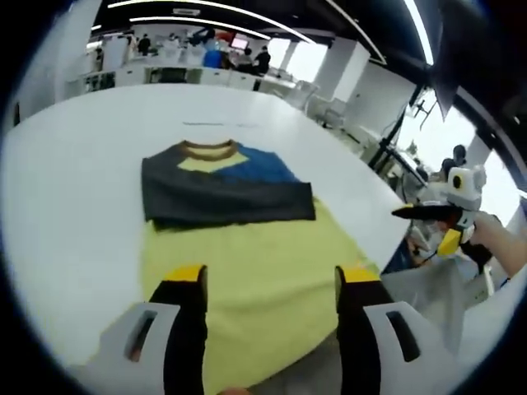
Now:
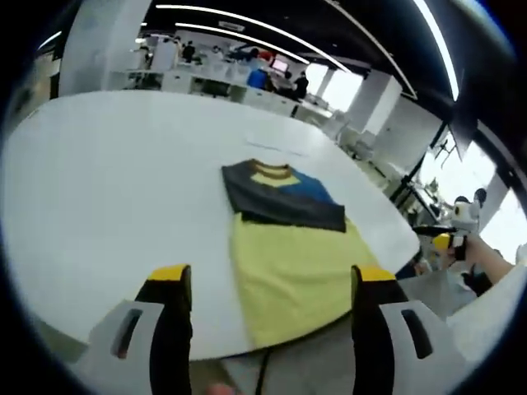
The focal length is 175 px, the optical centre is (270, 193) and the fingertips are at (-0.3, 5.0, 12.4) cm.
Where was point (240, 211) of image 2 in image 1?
[151, 218]
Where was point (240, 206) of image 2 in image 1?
[152, 212]
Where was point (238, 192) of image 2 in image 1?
[156, 191]
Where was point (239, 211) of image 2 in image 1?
[150, 218]
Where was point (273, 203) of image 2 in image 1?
[205, 197]
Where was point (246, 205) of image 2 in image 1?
[161, 207]
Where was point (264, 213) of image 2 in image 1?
[186, 215]
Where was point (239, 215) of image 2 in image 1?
[149, 224]
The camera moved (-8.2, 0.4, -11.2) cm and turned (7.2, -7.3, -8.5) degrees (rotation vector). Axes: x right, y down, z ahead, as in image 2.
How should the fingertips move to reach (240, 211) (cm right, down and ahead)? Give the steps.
Same point in image 1: (151, 218)
Lens distortion: too large to triangulate
Estimated depth ≈ 32.4 cm
Right of the camera = (x - centre x) * depth / focal length = (240 - 270) * 32.4 / 175 = -5.6 cm
Down from the camera = (y - centre y) * depth / focal length = (211 - 193) * 32.4 / 175 = 3.3 cm
From the fingertips = (right, down, depth) - fingertips = (-5.6, 3.3, 32.4) - (-0.3, 5.0, 12.4) = (-5.3, -1.7, 20.0) cm
Between the fingers? no
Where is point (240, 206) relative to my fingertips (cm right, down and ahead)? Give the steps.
Same point in image 1: (152, 212)
Lens distortion: too large to triangulate
Estimated depth ≈ 33.0 cm
Right of the camera ≈ -5.7 cm
Down from the camera ≈ 2.6 cm
From the fingertips = (right, down, depth) - fingertips = (-5.7, 2.6, 33.0) - (-0.3, 5.0, 12.4) = (-5.4, -2.4, 20.6) cm
Between the fingers? no
